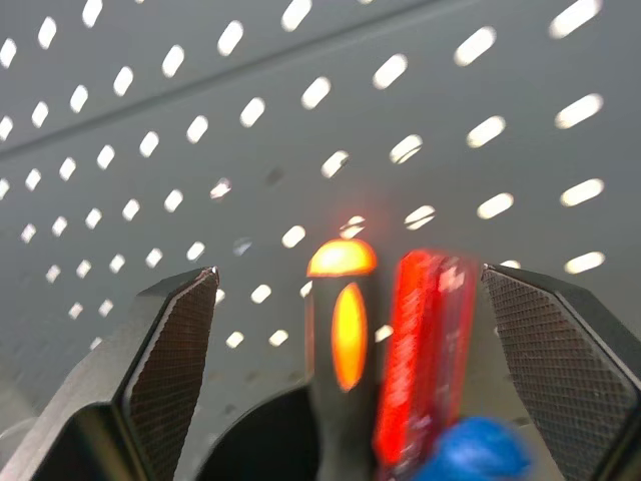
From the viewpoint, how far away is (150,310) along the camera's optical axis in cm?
7.2

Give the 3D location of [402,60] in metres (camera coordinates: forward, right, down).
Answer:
(0.131, 0.027, -0.061)

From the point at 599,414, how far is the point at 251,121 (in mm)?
135

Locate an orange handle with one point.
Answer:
(347,320)

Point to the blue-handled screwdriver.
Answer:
(472, 451)

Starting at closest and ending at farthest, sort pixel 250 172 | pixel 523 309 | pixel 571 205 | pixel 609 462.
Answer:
pixel 609 462 < pixel 523 309 < pixel 571 205 < pixel 250 172

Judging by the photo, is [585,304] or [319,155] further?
[319,155]

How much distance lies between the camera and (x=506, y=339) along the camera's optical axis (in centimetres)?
9.3

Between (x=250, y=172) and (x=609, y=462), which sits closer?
(x=609, y=462)

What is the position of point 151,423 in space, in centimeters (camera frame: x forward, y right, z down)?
(6.3, -2.7, 2.9)

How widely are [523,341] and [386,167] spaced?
3.06 inches

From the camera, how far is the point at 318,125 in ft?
0.477

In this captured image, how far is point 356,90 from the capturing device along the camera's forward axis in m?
0.138

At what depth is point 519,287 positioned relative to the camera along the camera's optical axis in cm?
8.6

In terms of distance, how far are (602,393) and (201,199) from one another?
0.145 m

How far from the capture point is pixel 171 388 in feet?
0.231

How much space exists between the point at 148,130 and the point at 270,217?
6.3 centimetres

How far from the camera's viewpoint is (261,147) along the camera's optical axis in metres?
0.153

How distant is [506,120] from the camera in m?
0.128
